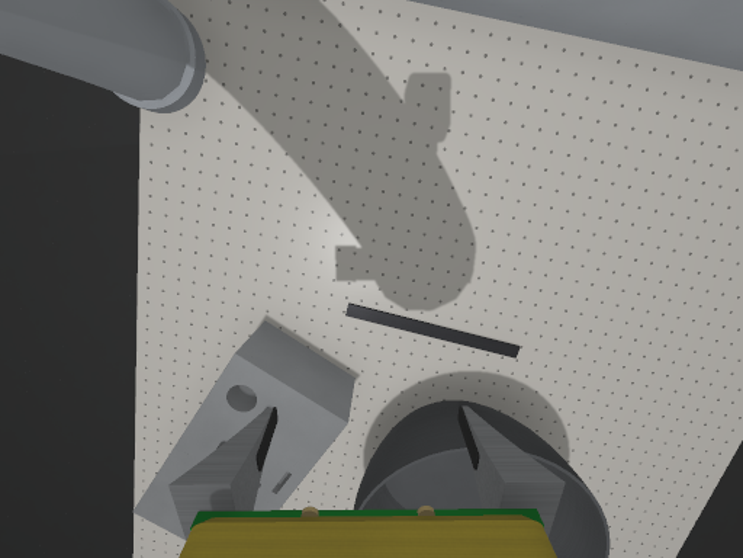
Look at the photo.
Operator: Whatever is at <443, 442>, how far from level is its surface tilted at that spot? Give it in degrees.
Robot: Roughly 87°.
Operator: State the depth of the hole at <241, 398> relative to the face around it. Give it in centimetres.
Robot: Roughly 2.4 centimetres.
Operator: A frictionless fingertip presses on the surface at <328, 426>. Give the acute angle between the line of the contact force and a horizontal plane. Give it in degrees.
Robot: Roughly 90°.
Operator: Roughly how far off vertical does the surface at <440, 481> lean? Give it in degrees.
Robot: Roughly 90°.
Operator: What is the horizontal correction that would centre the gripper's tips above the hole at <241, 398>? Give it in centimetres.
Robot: Roughly 14.4 centimetres.
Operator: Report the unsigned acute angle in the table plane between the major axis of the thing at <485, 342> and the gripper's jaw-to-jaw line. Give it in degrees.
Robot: Roughly 14°.
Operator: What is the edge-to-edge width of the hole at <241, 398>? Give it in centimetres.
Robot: Roughly 2.7 centimetres.
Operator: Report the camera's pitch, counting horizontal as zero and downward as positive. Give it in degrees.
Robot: Roughly 75°.
